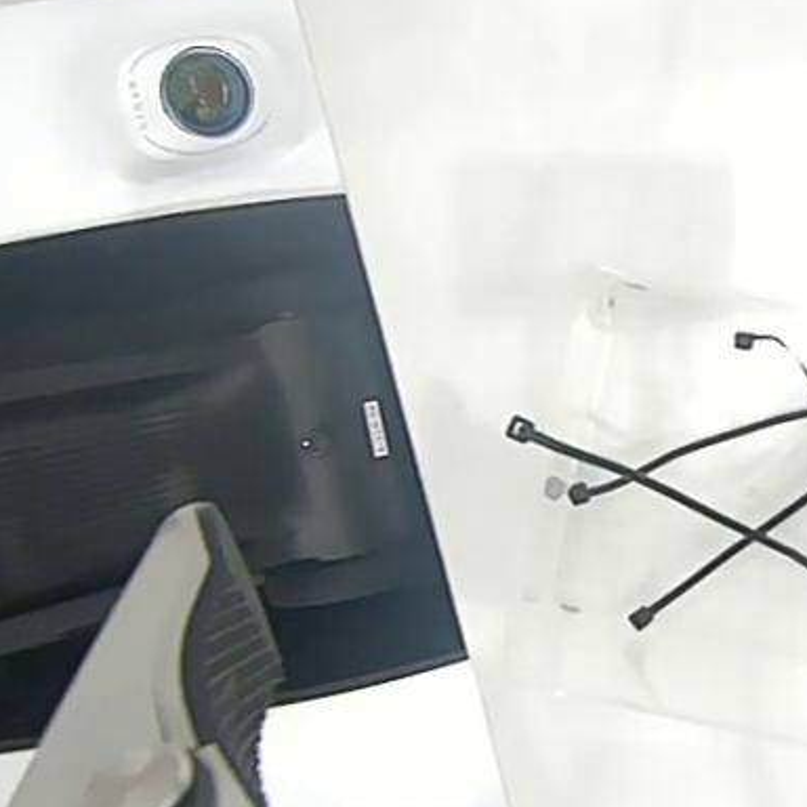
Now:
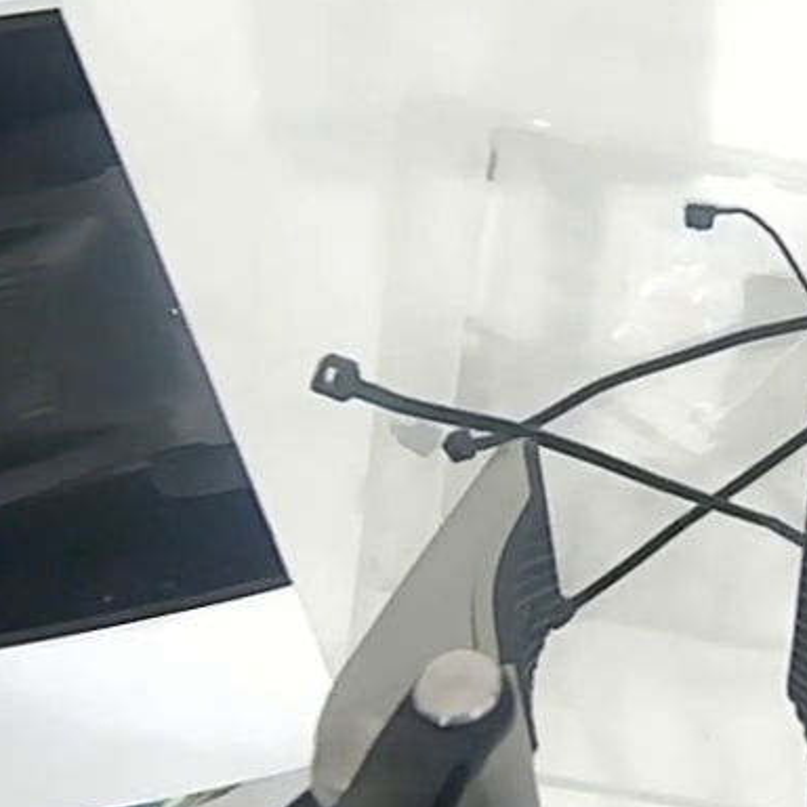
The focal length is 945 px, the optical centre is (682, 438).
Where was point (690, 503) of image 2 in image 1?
[739, 535]
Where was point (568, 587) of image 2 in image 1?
[651, 598]
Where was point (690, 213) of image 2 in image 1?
[738, 339]
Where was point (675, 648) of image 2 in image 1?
[724, 654]
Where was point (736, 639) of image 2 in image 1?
[769, 648]
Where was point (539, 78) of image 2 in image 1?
[639, 253]
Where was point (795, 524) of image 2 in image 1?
out of view
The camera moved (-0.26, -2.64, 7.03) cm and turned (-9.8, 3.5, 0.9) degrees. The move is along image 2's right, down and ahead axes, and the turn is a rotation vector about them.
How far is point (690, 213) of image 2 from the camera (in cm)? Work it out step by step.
In image 1: (738, 339)
Lens distortion: small
Corrected for the turn = (738, 339) rotated by (9.8, -3.5, -0.9) degrees = (678, 171)
Shift in y = 171 - 213 = -42 px
Pixels from centre = 171 - 438 = -267 px
Depth = (focal length * move down - pixels from centre * move ahead) / shift = (945 * (-2.64) - (-267) * 7.03) / (-42) = (-2494.8 - (-1877.01)) / (-42) = -617.79 / (-42) = 14.7 cm
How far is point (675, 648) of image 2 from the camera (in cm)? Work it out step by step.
In image 1: (724, 654)
Lens distortion: small
Corrected for the turn = (724, 654) rotated by (9.8, -3.5, -0.9) degrees = (668, 488)
Shift in y = 488 - 648 = -160 px
Pixels from centre = 488 - 438 = 50 px
Depth = (focal length * move down - pixels from centre * move ahead) / shift = (945 * (-2.64) - 50 * 7.03) / (-160) = (-2494.8 - 351.5) / (-160) = -2846.3 / (-160) = 17.8 cm
